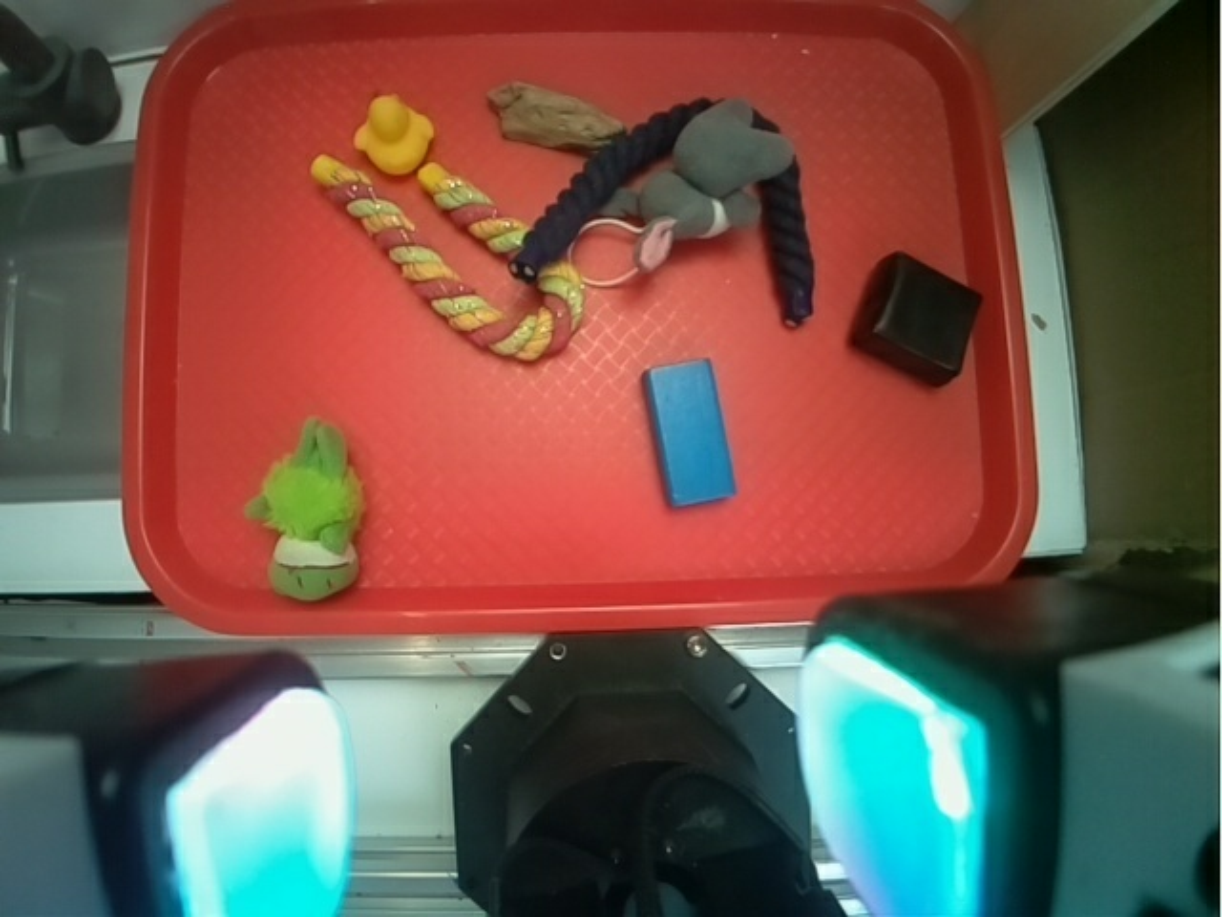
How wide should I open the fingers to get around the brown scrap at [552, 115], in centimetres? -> ~2.6 centimetres
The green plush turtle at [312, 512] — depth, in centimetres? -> ~26.5 centimetres
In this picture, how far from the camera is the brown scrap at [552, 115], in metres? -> ~0.285 metres
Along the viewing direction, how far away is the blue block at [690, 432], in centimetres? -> ~28.0 centimetres
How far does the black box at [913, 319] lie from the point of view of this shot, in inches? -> ~10.9 inches
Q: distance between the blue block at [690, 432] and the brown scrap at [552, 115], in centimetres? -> ~15.9 centimetres
